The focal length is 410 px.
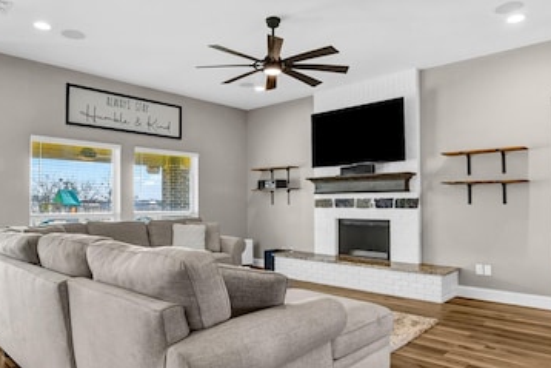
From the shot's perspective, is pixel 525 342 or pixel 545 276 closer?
pixel 525 342

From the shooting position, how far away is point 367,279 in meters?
5.19

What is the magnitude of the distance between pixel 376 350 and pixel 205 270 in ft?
4.62

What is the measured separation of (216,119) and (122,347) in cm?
581

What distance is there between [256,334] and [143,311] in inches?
17.7

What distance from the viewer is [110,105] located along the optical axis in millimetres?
5768

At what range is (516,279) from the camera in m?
4.52

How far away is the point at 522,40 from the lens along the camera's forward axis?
4433mm

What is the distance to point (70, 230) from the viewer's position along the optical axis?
4793 mm

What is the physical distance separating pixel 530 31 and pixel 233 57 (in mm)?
3201

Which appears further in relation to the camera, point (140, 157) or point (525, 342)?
point (140, 157)

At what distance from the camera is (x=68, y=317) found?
80.5 inches

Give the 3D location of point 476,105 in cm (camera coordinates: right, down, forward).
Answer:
(239, -93, 491)

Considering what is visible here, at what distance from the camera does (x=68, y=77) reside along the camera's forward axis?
5.37 meters

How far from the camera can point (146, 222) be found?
5558 mm

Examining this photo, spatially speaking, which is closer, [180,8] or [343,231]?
[180,8]

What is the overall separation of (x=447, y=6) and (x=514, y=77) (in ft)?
5.11

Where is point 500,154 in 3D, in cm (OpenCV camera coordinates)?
(258, -33, 470)

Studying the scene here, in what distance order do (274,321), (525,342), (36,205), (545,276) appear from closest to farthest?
(274,321) < (525,342) < (545,276) < (36,205)

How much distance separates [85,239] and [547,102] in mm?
4657

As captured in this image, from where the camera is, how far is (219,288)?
5.55 feet

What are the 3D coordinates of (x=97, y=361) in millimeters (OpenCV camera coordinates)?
(-805, 803, 1833)

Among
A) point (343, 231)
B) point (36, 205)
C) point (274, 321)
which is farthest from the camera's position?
point (343, 231)
